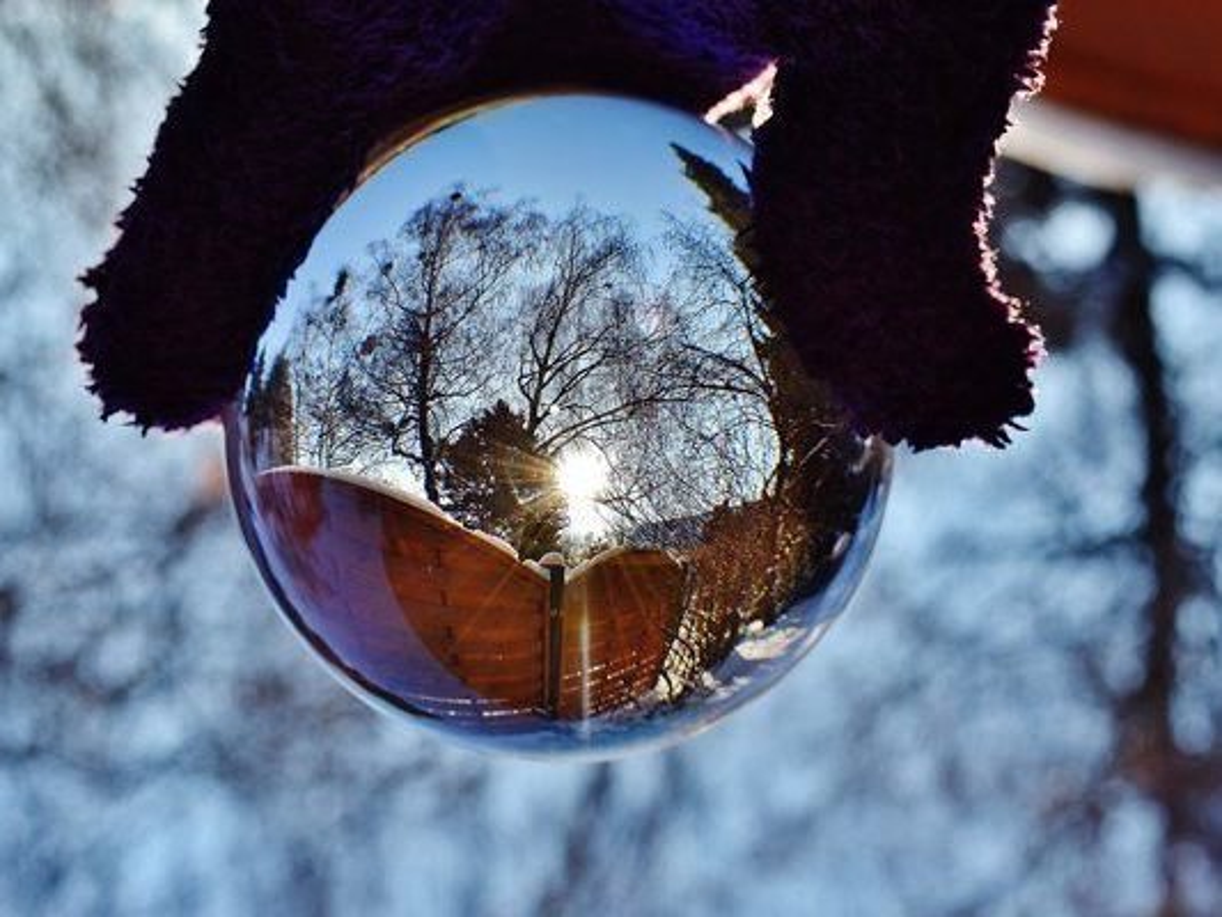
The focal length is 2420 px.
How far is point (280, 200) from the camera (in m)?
0.31
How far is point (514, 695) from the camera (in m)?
0.30
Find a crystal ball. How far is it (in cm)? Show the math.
Position in the image: (551, 439)
Endpoints: (455, 118), (638, 746)
Size in the image = √((638 - 455)² + (746 - 118)²) = 654 px
True size ≈ 7.9 cm
Distance from the camera = focal length × true size / size in the image = 2420 × 7.9 / 654 = 29.2 cm
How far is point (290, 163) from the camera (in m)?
0.31
